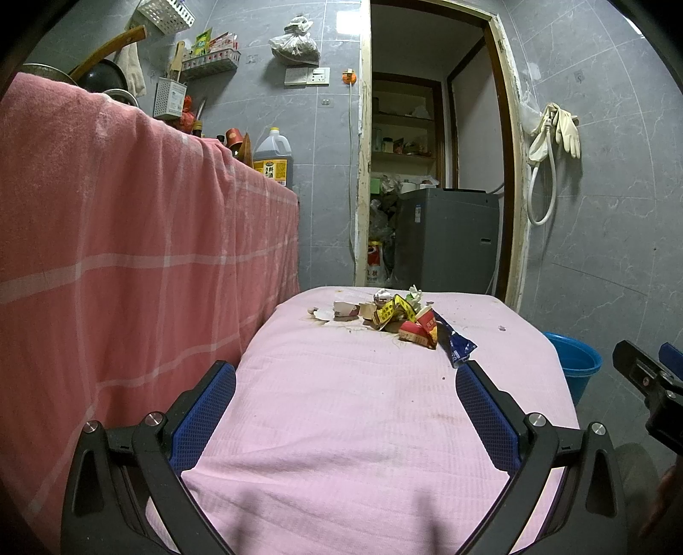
[INFO] depth at pixel (468, 282): 135 centimeters
[INFO] distance from pixel (202, 200) to pixel (468, 282): 141 centimeters
[INFO] pixel (268, 450) depth (from camera): 16 centimeters
[INFO] depth at pixel (224, 311): 30 centimeters
[INFO] pixel (305, 266) distance from viewpoint: 93 centimeters
[INFO] depth at pixel (208, 454): 15 centimeters
[INFO] depth of pixel (468, 112): 147 centimeters
[INFO] camera depth of pixel (202, 200): 23 centimeters
